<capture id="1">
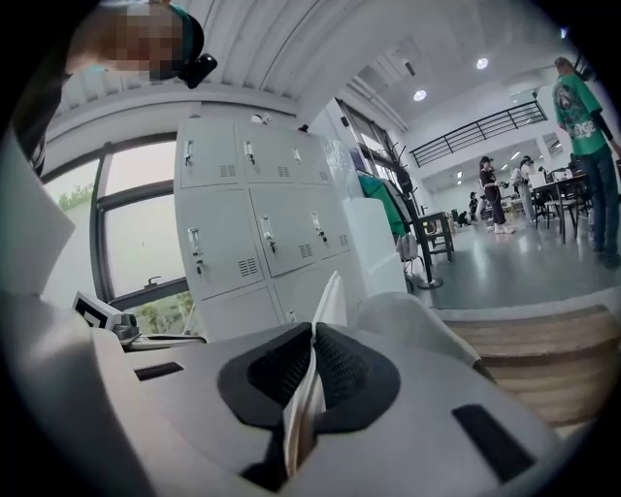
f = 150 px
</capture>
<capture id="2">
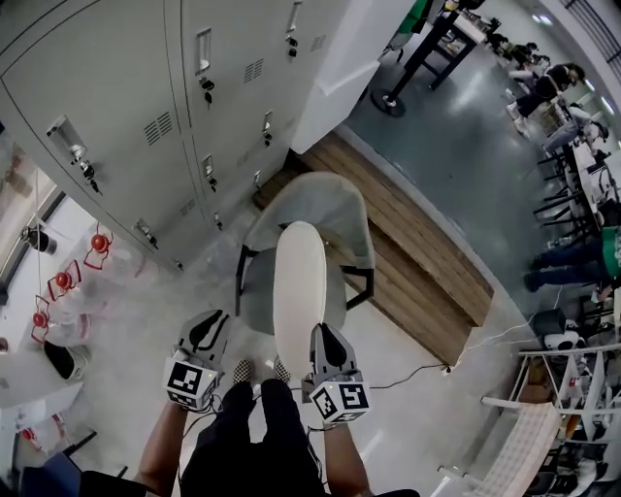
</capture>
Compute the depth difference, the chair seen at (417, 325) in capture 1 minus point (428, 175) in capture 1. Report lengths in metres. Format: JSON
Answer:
{"value_m": -4.06}
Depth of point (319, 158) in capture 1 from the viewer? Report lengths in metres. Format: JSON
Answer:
{"value_m": 0.93}
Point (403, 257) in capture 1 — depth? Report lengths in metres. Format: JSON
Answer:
{"value_m": 2.16}
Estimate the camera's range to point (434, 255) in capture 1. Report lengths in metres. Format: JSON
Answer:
{"value_m": 2.31}
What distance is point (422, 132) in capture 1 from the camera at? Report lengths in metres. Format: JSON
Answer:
{"value_m": 3.94}
